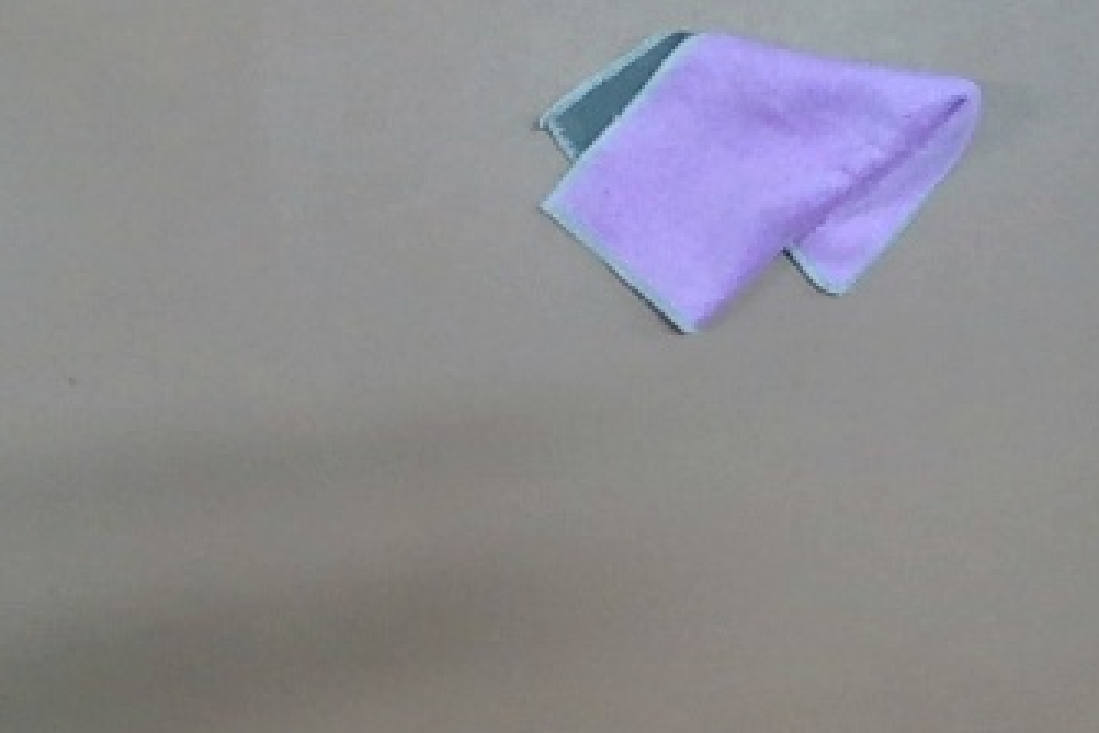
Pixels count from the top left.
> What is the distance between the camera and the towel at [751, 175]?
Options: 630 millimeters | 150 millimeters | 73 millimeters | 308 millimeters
630 millimeters
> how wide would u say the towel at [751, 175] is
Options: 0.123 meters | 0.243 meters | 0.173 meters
0.173 meters
